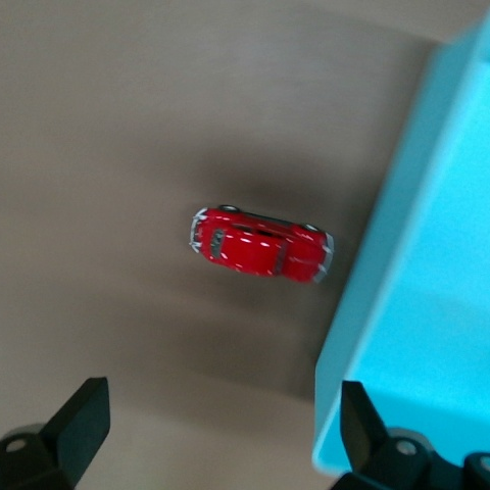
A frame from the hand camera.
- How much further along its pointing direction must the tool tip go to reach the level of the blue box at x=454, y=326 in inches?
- 7 in
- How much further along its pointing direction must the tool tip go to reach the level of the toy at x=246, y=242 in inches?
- 5 in
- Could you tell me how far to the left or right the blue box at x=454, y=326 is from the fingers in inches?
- 8 in to the right
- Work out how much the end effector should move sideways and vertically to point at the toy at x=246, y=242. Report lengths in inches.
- 0 in to the right; 2 in up
